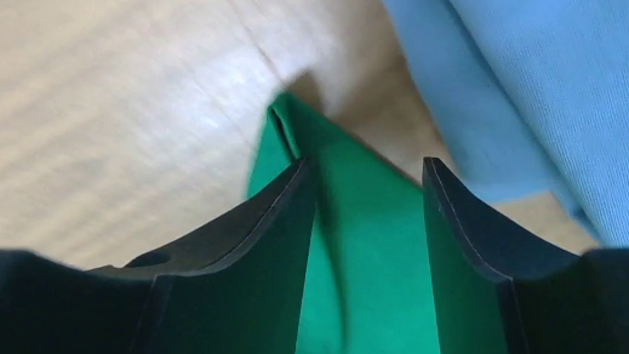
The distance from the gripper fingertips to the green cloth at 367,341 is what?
83 mm.
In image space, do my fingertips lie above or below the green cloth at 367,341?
Above.
